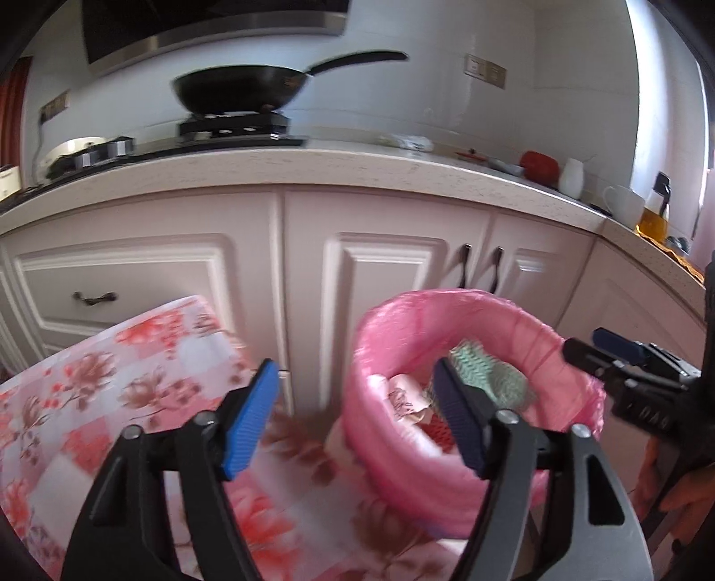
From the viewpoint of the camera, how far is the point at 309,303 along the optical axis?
401mm

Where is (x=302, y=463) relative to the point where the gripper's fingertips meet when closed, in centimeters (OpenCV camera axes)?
(-4.3, 10.2, 5.8)

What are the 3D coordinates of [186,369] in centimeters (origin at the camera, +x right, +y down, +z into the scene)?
(-18.3, 8.1, 24.8)

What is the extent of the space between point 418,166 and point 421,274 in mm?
170

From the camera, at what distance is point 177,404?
0.209 meters

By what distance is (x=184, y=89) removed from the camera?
0.332 metres

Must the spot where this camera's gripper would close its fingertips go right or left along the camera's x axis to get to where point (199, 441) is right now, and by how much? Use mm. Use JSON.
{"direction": "left", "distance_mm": 44}

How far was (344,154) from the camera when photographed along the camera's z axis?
0.874ft

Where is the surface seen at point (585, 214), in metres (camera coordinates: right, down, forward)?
(0.400, -0.139, 0.343)

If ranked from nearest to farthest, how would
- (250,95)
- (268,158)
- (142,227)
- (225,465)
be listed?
(225,465) → (268,158) → (142,227) → (250,95)

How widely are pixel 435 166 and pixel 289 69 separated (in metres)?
0.347

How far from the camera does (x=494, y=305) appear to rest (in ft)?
0.965

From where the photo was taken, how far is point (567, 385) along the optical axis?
0.699 ft

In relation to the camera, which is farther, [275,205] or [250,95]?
[250,95]

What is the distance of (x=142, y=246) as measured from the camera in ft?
1.010

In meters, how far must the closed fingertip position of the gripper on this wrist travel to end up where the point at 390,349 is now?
0.165

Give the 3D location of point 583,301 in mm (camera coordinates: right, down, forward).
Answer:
(494, 15, 447)

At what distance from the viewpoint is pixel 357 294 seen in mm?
404

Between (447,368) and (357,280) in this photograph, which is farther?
(357,280)

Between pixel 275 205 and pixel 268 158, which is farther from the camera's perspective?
pixel 275 205

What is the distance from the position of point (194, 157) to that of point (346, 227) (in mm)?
208

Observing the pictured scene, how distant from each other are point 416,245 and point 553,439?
1.098 feet

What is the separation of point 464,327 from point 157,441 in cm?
32.3

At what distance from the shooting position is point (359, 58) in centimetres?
33.4

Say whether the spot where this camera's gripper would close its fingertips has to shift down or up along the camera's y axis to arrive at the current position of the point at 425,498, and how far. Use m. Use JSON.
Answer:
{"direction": "down", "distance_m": 0.101}

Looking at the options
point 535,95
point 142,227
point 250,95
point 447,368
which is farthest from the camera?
point 535,95

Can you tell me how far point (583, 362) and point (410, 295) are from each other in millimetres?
182
